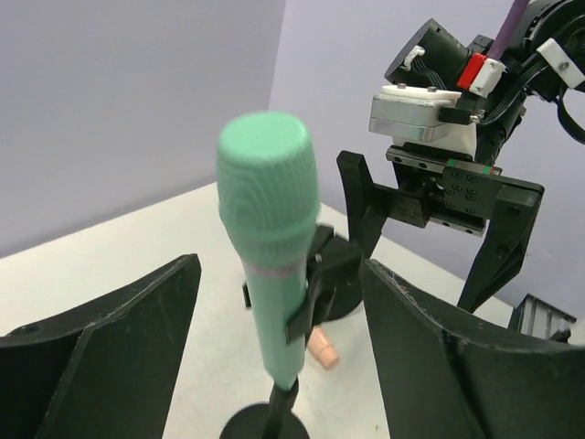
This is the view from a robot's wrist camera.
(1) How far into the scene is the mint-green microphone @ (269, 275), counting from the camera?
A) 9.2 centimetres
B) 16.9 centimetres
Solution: B
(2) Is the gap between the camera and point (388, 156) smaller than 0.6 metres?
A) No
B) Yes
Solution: B
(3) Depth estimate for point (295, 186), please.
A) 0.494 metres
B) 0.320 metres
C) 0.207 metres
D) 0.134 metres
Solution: D
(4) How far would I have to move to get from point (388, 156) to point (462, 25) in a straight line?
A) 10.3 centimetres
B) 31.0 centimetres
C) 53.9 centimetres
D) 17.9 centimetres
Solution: C
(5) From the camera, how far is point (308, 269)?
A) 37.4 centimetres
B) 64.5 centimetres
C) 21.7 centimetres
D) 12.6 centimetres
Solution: C
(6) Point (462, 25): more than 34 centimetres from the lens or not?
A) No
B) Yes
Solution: B
